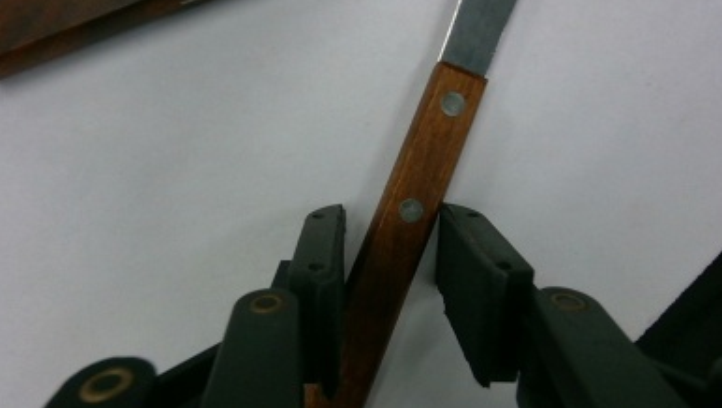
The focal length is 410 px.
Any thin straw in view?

no

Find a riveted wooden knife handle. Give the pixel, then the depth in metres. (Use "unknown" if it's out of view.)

column 403, row 238, 0.09 m

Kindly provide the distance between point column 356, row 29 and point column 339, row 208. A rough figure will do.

0.05 m

